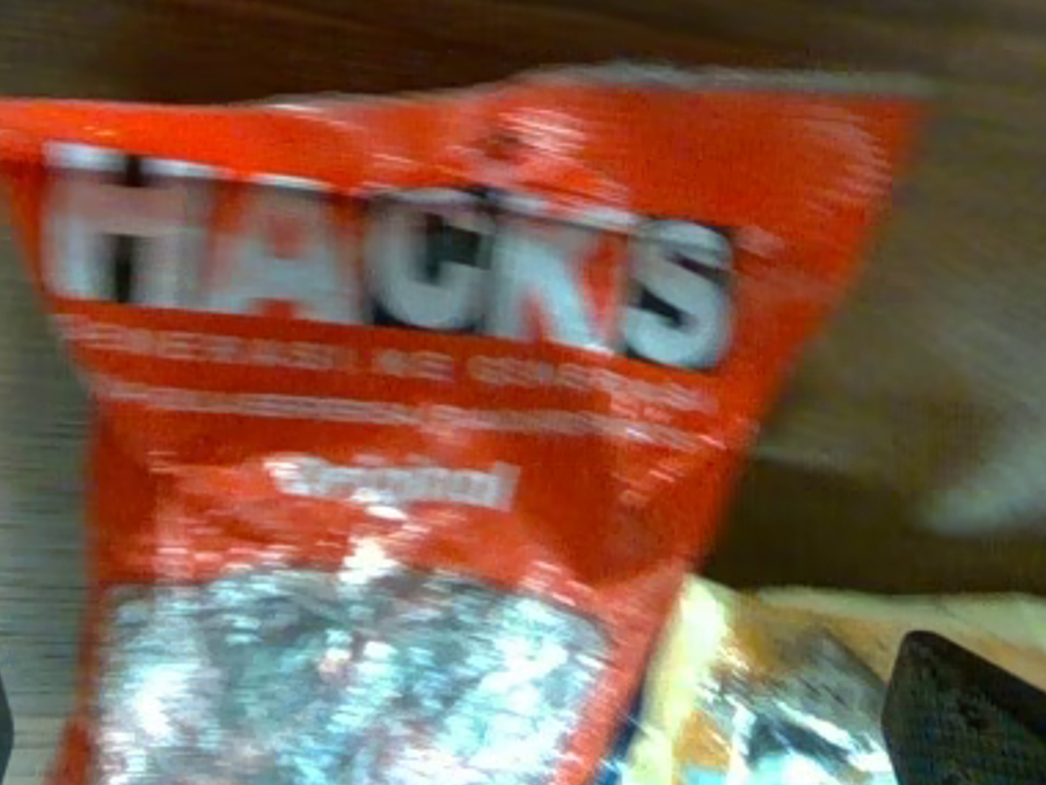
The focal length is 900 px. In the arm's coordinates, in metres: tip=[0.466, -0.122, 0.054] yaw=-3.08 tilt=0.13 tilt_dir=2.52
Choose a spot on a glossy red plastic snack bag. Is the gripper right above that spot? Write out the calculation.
Glossy red plastic snack bag: at (441, 309)
Spot straight below the gripper: (424, 503)
Gap right in the picture ~ 0.004 m
Gap up in the picture ~ 0.026 m
Picture right, in the arm's axes = (cos(yaw), sin(yaw)) = (cos(-3.08), sin(-3.08)) = (-0.998, -0.062)
Picture up, in the arm's axes = (-sin(yaw), cos(yaw)) = (0.062, -0.998)
Move = gap right * picture right + gap up * picture up = 0.004 * (-0.998, -0.062) + 0.026 * (0.062, -0.998) = (-0.002, -0.026) m
Target = tip + move = (0.466, -0.122) + (-0.002, -0.026) = (0.464, -0.148) m
Distance to move = sqrt((-0.002)**2 + (-0.026)**2) = 0.026 m
Lined up (within 0.02 m)? 0.026 >= 0.02, so no
